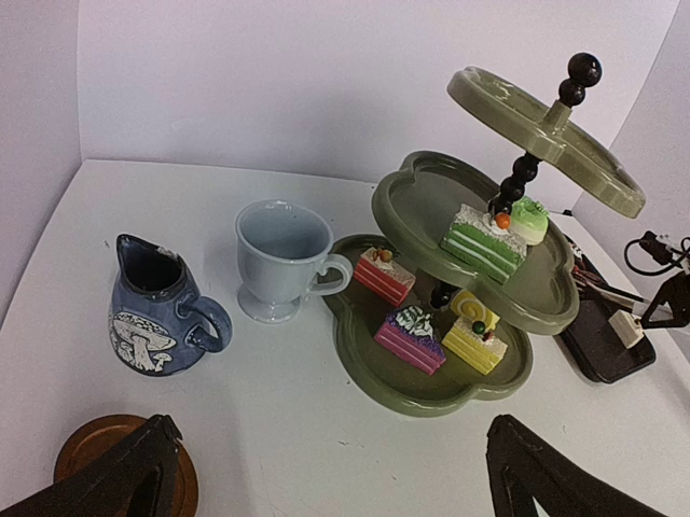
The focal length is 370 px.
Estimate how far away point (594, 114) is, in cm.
65.5
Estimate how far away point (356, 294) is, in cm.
40.4
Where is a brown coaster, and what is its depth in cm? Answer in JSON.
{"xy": [87, 444], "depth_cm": 20.3}
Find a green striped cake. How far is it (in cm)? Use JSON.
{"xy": [485, 241], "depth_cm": 27.0}
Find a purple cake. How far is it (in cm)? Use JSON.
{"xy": [411, 336], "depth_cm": 35.0}
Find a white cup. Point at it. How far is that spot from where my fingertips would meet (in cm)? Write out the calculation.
Where the fingertips would meet: pixel (332, 442), depth: about 9.3 cm
White cup: pixel (284, 262), depth: about 28.9 cm
Ahead = object depth - fingertip depth = 28.9 - 9.3 = 19.6 cm
Right of the fingertips: about -3.9 cm
Down from the fingertips: about -4.5 cm
Straight-line distance = sqrt(ahead^2 + right^2 + down^2) = sqrt(19.6^2 + (-3.9)^2 + (-4.5)^2) = 20.5 cm
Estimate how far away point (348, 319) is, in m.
0.37
